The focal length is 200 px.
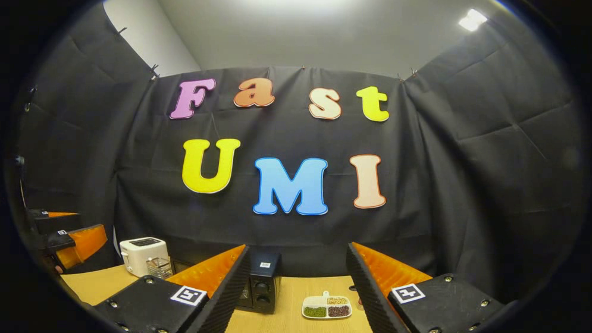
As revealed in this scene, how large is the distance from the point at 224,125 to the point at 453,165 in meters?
1.163

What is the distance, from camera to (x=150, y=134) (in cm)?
89.0

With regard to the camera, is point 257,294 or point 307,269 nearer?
point 257,294

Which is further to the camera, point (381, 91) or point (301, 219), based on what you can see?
point (381, 91)

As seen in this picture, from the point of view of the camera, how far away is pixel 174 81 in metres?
0.969

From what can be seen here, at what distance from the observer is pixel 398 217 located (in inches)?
30.79

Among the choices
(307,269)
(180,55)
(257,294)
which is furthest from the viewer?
(180,55)

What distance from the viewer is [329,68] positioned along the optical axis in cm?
107.1

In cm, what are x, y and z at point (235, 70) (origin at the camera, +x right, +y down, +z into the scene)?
(-38.5, -69.2, 102.9)

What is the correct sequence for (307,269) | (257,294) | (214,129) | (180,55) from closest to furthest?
(257,294) → (307,269) → (214,129) → (180,55)

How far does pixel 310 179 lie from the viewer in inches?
33.30

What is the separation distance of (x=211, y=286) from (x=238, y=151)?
0.857 m

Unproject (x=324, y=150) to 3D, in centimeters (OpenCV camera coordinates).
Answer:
(13.4, -8.4, 88.6)

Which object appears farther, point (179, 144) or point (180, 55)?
point (180, 55)

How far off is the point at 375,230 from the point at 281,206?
1.461 feet

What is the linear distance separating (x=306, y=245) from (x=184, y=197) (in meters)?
0.647

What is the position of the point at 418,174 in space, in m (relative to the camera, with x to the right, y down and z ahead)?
(0.625, 0.046, 0.832)

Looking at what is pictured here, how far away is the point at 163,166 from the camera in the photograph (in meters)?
0.860

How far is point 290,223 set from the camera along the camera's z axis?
0.800 meters

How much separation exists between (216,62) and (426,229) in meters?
2.640

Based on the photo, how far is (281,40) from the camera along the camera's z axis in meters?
1.511

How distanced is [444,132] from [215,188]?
3.851 ft

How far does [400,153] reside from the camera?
0.875m
